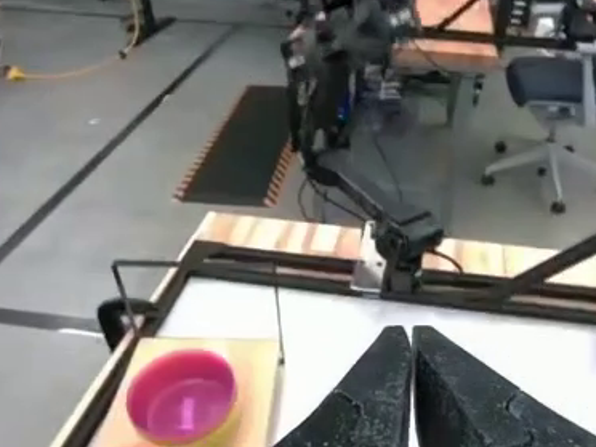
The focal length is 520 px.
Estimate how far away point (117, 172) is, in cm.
277.4
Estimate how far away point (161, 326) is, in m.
0.80
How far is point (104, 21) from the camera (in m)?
4.64
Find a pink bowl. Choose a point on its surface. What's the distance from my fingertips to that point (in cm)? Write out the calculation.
Where the fingertips would meet: at (410, 351), depth ≈ 11.0 cm
Pink bowl: at (181, 398), depth ≈ 62.7 cm
Forward = object depth − fingertip depth = 62.7 − 11.0 = 51.7 cm
Right of the fingertips ≈ -22.9 cm
Down from the fingertips ≈ 14.8 cm
Straight-line distance = √(forward² + right² + down²) = √(51.7² + (-22.9)² + 14.8²) = 58.4 cm
